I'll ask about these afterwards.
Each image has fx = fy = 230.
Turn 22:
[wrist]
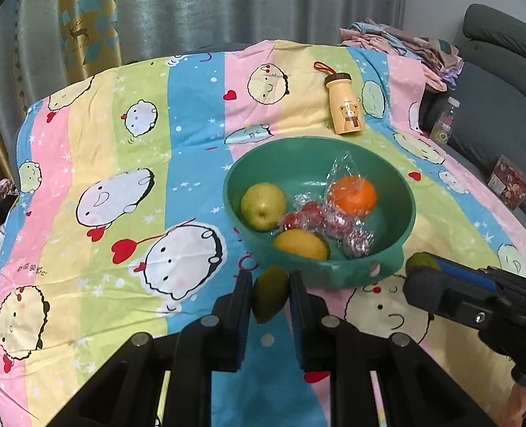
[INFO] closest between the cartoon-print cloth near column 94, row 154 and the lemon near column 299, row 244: The lemon
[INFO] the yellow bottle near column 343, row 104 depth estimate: 0.43 m
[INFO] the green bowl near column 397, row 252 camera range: 0.16 m
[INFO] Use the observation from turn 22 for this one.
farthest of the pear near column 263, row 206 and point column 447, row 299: The pear near column 263, row 206
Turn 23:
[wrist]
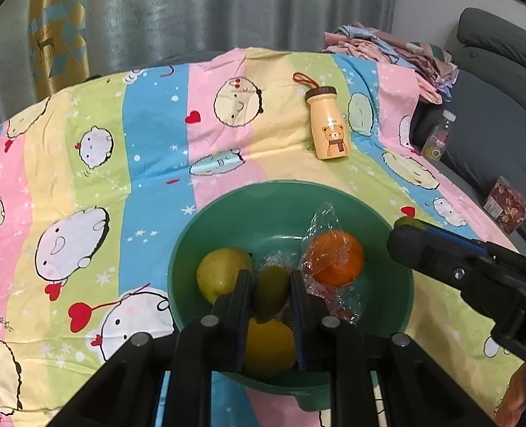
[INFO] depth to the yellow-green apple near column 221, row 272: 0.20 m
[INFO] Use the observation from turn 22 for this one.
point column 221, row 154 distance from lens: 0.42 m
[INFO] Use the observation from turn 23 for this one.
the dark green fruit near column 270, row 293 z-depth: 0.11 m
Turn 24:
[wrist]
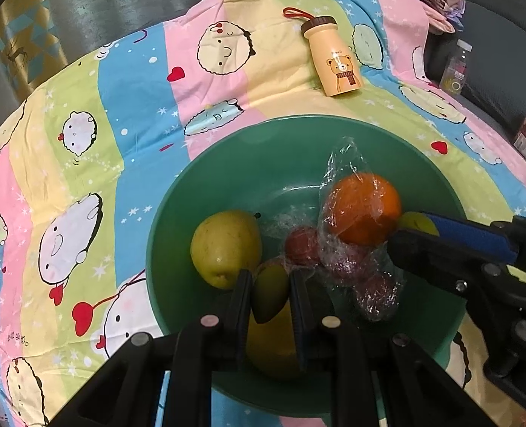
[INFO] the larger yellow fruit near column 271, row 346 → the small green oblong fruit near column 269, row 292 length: 0.04 m
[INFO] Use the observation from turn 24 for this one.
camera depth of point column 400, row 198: 0.17 m
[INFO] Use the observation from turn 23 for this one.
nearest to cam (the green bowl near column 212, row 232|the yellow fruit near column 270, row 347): The yellow fruit
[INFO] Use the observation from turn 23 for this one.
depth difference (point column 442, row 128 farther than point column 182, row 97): 0.11 m
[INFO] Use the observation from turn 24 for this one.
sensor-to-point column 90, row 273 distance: 0.21 m
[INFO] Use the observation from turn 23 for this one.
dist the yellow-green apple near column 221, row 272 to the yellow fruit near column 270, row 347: 0.08 m
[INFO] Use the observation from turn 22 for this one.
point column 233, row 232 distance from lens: 0.29 m
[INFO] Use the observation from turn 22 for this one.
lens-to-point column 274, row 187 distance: 0.27 m
